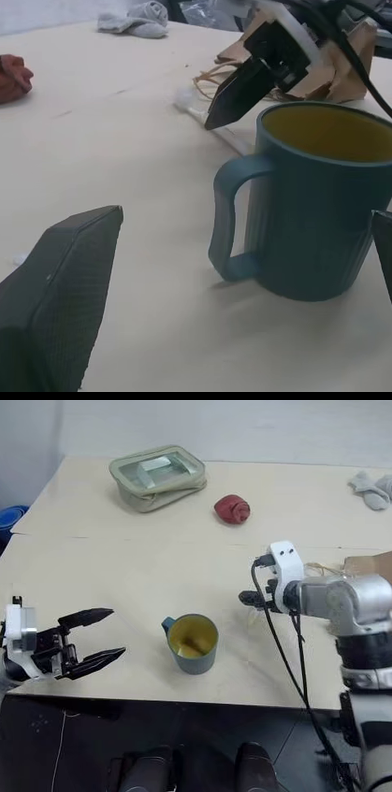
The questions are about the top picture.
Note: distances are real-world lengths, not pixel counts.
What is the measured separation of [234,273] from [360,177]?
0.087 metres

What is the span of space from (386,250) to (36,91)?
1.611ft

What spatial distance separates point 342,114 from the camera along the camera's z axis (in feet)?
0.710

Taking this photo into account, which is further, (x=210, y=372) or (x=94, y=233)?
(x=210, y=372)

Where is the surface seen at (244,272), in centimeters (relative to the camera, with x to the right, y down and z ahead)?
(2.8, 4.4, 20.8)

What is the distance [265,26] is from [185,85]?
24.1 centimetres

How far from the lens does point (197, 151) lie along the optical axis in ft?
1.179

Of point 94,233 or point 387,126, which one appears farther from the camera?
point 387,126

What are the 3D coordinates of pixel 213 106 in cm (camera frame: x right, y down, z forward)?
(1.6, -8.1, 33.3)

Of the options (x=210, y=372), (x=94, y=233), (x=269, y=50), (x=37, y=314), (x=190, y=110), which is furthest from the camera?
(x=190, y=110)

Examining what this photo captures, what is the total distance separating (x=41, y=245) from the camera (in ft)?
0.237

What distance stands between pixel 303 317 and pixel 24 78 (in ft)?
1.379

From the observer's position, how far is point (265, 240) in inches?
7.85

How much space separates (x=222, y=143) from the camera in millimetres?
373

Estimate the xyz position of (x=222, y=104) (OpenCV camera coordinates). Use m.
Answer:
(0.023, -0.081, 0.324)

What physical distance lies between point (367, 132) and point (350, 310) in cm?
10.4

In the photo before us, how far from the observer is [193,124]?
0.414m

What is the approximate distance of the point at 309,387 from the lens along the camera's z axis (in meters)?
0.164

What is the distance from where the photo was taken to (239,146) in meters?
0.363

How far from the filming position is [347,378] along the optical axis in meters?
0.168

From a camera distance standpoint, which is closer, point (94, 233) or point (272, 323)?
point (94, 233)

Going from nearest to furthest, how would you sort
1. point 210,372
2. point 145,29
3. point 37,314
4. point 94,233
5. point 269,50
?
point 37,314, point 94,233, point 210,372, point 269,50, point 145,29
